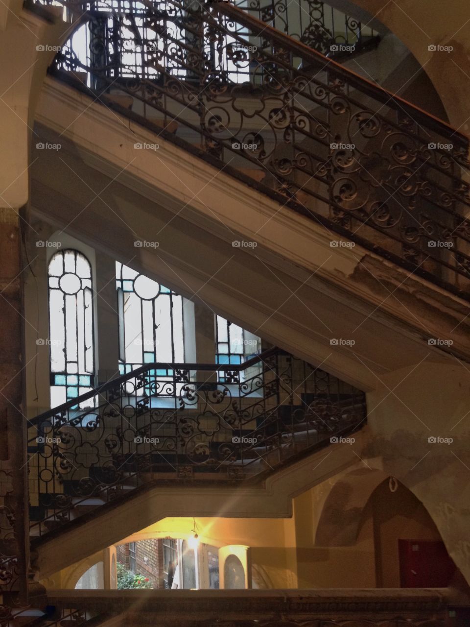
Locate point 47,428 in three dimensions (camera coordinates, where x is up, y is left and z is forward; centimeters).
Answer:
(-147, 240, 998)

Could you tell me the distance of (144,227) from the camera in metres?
6.12

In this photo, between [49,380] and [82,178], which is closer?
[82,178]

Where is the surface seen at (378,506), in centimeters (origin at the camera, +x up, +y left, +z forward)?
(-223, -166, 901)

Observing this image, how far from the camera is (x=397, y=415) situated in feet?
22.6

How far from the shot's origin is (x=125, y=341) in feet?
36.7

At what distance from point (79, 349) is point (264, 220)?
6.21 m

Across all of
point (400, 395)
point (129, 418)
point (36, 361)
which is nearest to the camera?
point (400, 395)

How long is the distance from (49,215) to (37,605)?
9.87ft

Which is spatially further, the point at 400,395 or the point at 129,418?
the point at 129,418

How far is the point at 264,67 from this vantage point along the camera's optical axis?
5.67 metres

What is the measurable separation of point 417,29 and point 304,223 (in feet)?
9.24

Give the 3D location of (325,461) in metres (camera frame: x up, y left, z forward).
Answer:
(-1.46, -0.89, 7.68)

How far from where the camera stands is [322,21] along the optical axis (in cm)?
955

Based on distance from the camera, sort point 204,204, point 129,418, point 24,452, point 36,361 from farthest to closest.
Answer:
point 36,361, point 129,418, point 204,204, point 24,452

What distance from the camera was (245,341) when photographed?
1148cm

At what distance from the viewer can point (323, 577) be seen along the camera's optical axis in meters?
8.81

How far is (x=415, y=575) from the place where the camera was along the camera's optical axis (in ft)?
28.8

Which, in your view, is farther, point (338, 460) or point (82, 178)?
point (338, 460)

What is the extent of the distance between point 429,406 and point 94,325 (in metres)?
5.88

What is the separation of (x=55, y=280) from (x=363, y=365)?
5.59 m

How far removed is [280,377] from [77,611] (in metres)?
3.13

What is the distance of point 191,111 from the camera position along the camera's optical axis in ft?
31.2
